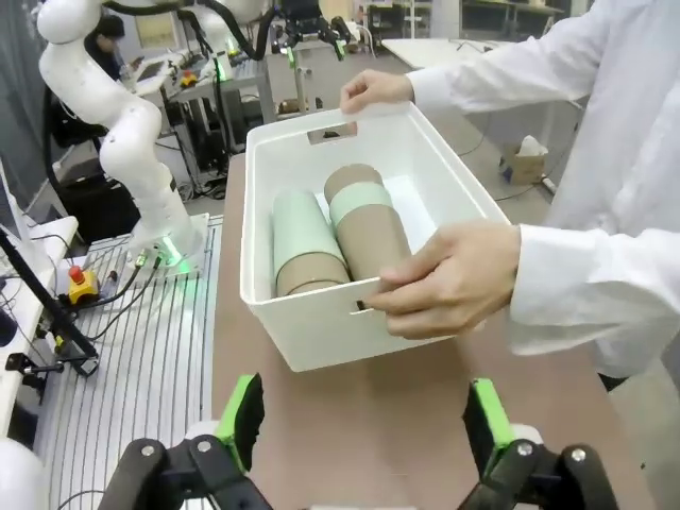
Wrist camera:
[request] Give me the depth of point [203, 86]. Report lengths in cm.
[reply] approximately 207.5 centimeters
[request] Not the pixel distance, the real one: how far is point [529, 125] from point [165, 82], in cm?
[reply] approximately 294.8 centimeters
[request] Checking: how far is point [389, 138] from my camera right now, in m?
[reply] approximately 0.604 meters
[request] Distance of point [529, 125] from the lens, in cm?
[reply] approximately 292.5 centimeters
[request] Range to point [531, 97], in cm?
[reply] approximately 53.0 centimeters
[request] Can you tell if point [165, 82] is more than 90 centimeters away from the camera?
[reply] yes
